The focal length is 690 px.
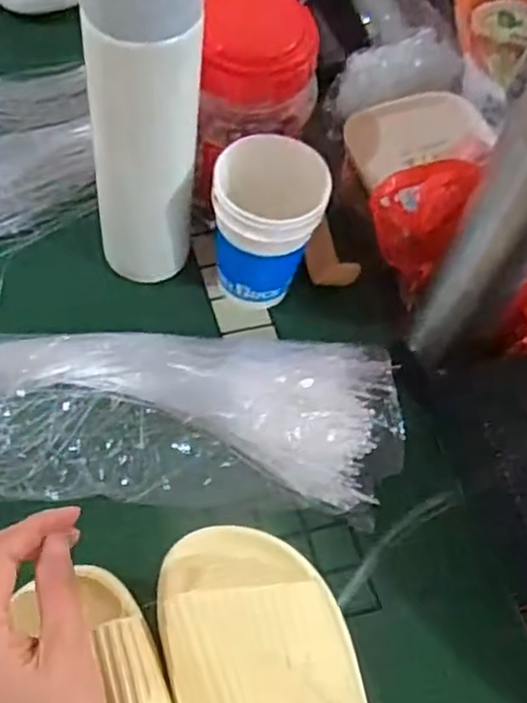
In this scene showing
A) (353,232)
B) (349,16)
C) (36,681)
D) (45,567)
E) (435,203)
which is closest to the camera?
(36,681)

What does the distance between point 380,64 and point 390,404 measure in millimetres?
315

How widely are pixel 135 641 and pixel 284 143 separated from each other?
0.307 m

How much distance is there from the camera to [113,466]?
42.6cm

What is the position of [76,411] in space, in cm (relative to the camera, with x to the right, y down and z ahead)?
(-12.0, 3.8, 43.4)

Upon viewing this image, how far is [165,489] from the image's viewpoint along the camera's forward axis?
42.7cm

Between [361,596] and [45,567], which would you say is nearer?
[45,567]

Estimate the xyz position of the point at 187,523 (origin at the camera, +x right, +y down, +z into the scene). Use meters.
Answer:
(-0.048, 0.108, 0.423)

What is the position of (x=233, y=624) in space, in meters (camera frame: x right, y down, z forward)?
(-0.015, 0.140, 0.340)

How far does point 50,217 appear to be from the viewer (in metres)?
0.543

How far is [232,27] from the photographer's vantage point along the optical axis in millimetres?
460

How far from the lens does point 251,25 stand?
1.516ft

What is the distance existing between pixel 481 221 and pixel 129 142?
8.21 inches

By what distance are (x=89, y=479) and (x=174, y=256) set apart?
6.86 inches

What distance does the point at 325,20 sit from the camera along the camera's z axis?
27.91 inches

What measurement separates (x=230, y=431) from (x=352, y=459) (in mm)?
78

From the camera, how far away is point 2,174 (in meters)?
0.542

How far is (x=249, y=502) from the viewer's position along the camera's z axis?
0.432 metres

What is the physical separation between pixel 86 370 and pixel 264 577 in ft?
0.579

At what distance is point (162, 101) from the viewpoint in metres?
0.402

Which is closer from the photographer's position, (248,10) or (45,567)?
(45,567)

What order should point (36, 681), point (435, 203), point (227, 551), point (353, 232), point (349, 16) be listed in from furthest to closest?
point (349, 16), point (353, 232), point (435, 203), point (227, 551), point (36, 681)

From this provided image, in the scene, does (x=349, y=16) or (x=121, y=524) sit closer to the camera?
(x=121, y=524)
